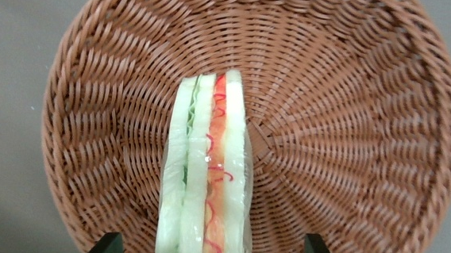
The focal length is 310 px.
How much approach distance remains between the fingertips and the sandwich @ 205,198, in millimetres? 9
